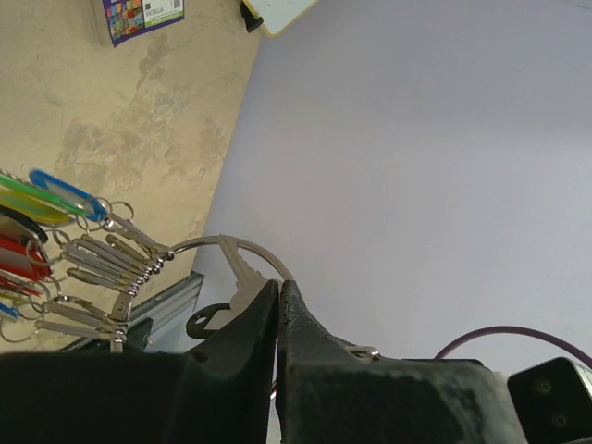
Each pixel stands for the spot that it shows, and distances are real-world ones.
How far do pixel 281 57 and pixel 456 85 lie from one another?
33.9cm

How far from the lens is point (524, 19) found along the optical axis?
621 millimetres

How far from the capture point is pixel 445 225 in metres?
0.701

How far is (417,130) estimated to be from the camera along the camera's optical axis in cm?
68.5

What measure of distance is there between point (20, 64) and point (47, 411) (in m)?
0.355

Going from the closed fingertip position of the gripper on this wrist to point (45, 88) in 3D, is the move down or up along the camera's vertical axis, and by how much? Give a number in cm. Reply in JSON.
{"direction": "up", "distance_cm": 14.4}

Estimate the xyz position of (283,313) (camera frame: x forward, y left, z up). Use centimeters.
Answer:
(10.3, 0.5, -2.5)

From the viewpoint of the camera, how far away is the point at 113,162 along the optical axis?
0.424 m

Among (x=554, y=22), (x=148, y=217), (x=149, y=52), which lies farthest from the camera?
(x=554, y=22)

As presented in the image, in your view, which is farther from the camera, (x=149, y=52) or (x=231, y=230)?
(x=231, y=230)

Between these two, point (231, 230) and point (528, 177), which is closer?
point (528, 177)

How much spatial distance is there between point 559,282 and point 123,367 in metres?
0.825

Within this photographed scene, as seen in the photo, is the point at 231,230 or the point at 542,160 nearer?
the point at 542,160

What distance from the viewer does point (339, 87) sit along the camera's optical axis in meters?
0.701

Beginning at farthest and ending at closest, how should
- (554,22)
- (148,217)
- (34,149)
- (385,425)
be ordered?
1. (554,22)
2. (148,217)
3. (34,149)
4. (385,425)

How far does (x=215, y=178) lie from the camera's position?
2.376ft

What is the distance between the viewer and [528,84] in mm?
634

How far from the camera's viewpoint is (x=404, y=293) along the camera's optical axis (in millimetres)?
739

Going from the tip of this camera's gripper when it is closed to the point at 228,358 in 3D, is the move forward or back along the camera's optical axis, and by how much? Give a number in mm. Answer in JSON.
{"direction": "back", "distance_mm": 79}

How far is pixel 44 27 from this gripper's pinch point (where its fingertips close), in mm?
308

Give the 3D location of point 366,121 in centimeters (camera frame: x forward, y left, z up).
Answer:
(70.1, -12.9, 20.2)

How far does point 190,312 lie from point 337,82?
2.013ft

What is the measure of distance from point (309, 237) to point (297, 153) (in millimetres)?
176

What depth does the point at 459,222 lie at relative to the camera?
0.695 m

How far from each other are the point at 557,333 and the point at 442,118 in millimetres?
472

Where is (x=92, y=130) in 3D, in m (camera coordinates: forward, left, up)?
(0.377, 0.220, 0.100)

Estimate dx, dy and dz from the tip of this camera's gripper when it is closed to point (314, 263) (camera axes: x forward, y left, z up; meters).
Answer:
(0.621, -0.036, -0.056)
